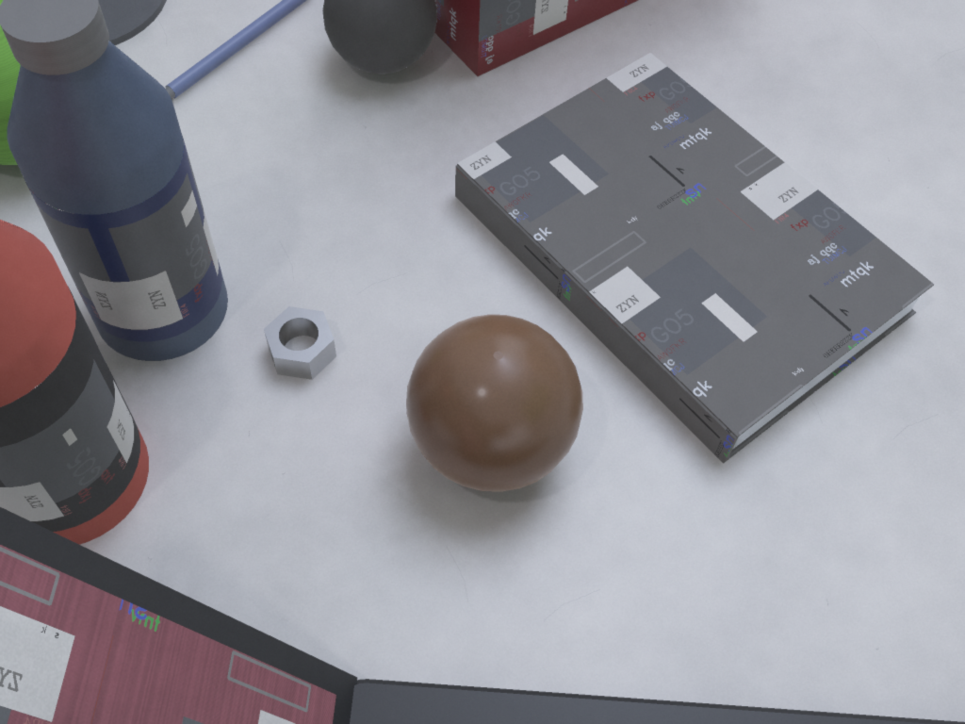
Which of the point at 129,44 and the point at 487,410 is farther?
the point at 129,44

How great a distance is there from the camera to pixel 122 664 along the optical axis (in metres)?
0.291

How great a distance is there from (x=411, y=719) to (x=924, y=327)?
278 mm

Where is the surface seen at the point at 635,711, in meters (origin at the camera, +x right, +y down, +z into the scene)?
(0.052, 0.120, 0.373)

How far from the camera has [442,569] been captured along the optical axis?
1.347 ft

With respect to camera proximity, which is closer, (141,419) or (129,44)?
(141,419)

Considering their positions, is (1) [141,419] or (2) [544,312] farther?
(2) [544,312]

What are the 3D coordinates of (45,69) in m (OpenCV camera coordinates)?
(-0.135, -0.090, 0.337)

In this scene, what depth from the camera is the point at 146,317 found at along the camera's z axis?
42.9cm

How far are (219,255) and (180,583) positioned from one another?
0.153 meters

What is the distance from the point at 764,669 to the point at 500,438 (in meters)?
0.129

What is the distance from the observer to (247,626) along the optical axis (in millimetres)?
336

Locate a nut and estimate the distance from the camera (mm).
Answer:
[293, 328], 458 mm

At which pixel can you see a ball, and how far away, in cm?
(494,403), 37.8 cm

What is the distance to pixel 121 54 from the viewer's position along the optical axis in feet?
1.182

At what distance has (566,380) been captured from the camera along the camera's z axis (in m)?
0.392

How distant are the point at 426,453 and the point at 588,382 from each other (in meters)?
0.090

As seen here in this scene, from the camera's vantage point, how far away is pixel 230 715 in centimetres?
32.0

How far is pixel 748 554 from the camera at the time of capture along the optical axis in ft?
1.370
